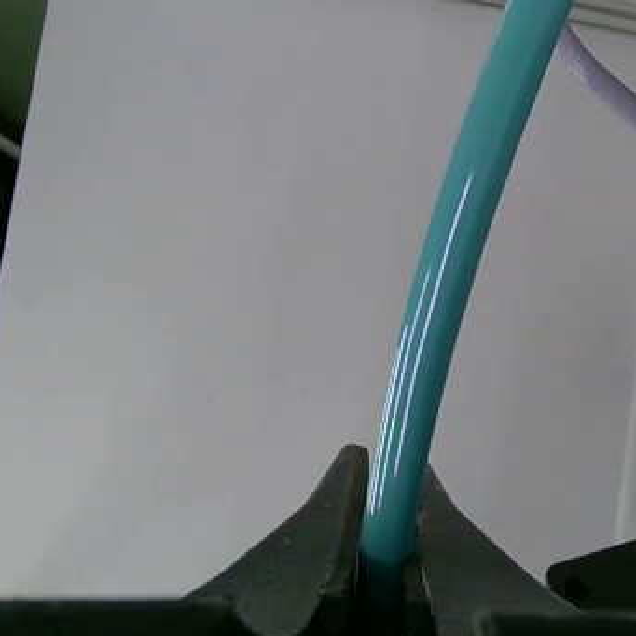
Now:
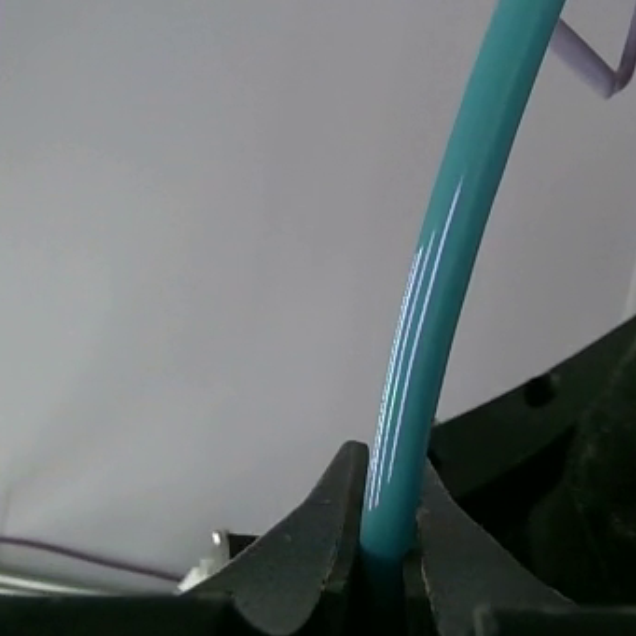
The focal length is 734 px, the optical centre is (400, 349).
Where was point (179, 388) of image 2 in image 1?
[191, 505]
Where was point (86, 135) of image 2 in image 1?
[104, 258]
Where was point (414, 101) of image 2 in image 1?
[418, 218]
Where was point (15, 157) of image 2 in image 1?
[34, 281]
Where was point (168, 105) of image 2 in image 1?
[184, 228]
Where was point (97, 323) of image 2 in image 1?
[109, 441]
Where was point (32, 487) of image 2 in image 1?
hidden
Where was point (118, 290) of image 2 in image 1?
[130, 407]
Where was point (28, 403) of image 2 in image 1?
[34, 526]
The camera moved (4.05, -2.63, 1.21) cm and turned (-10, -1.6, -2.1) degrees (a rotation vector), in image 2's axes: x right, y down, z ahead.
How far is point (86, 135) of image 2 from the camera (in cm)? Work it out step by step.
Match in image 1: (104, 258)
Lens distortion: small
With the camera's turn undone = (104, 258) rotated by (10, 1.6, 2.1) degrees = (123, 115)
Shift in x = 123 - 86 = 37 px
Pixels from centre = 123 - 400 = -277 px
Depth = (focal length * move right - pixels from centre * move ahead) / shift = (734 * 4.05 - (-277) * 1.21) / 37 = (2972.7 - (-335.17)) / 37 = 3307.87 / 37 = 89.4 cm
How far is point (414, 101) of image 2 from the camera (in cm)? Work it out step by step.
Match in image 1: (418, 218)
Lens distortion: small
With the camera's turn undone = (418, 218) rotated by (10, 1.6, 2.1) degrees = (447, 81)
Shift in x = 447 - 414 = 33 px
Pixels from centre = 447 - 400 = 47 px
Depth = (focal length * move right - pixels from centre * move ahead) / shift = (734 * 4.05 - 47 * 1.21) / 33 = (2972.7 - 56.87) / 33 = 2915.83 / 33 = 88.4 cm
